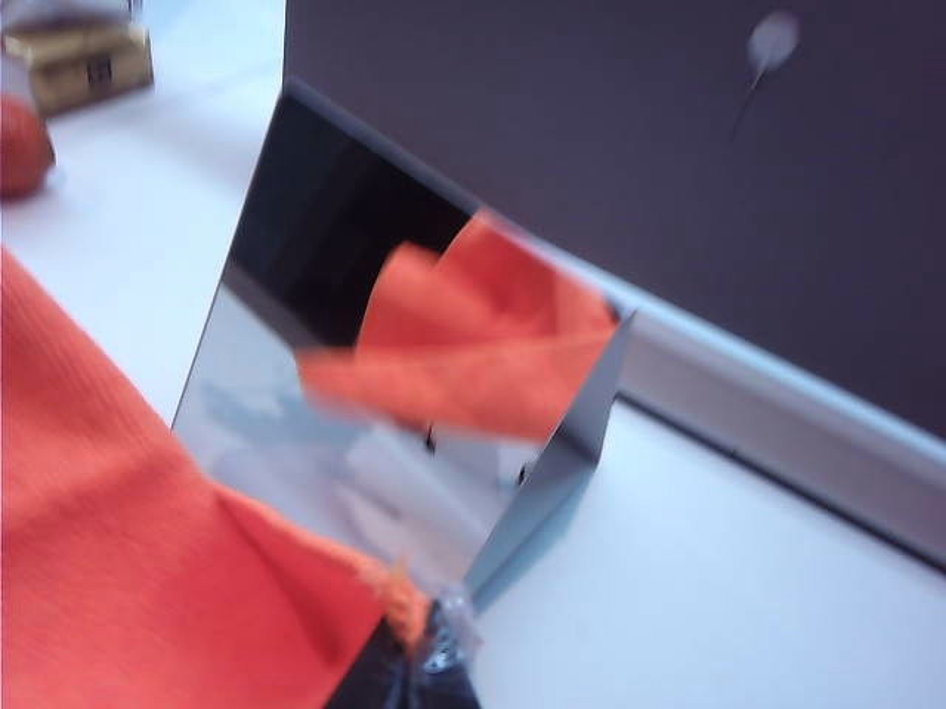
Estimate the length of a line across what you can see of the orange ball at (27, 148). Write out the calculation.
Actual size ~ 6.8 cm
Edge pixels: (27, 107), (27, 194)
Size in pixels = 194 - 107 = 87 px
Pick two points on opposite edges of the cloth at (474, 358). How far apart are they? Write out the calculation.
Actual size ~ 10.5 cm
Edge pixels: (375, 284), (557, 421)
Size in pixels = sqrt((557 - 375)**2 + (421 - 284)**2) = 228 px
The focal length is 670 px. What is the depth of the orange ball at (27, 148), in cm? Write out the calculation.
Distance = focal length * actual size / size in pixels = 670 * 6.8 / 87 = 52.4 cm
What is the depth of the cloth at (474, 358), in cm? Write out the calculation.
Distance = focal length * actual size / size in pixels = 670 * 10.5 / 228 = 30.9 cm
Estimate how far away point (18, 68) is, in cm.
58.3
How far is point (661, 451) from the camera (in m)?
0.524
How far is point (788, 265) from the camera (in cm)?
55.6
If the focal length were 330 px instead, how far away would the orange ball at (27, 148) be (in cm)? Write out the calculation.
Distance = focal length * actual size / size in pixels = 330 * 6.8 / 87 = 25.8 cm
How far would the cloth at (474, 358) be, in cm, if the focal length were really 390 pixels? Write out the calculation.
Distance = focal length * actual size / size in pixels = 390 * 10.5 / 228 = 18.0 cm
